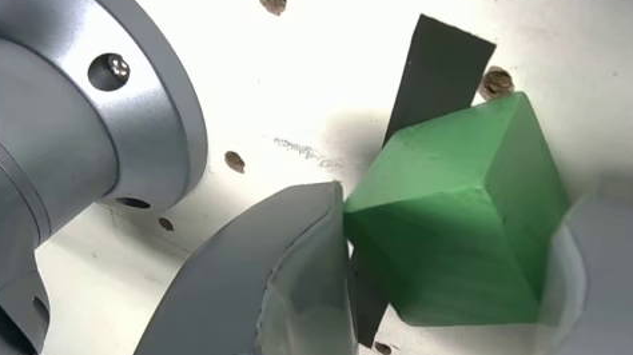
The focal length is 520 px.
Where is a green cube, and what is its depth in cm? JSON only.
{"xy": [456, 212], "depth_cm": 10.7}
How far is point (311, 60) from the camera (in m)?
0.149
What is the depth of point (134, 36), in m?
0.161
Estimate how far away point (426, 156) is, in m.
0.122
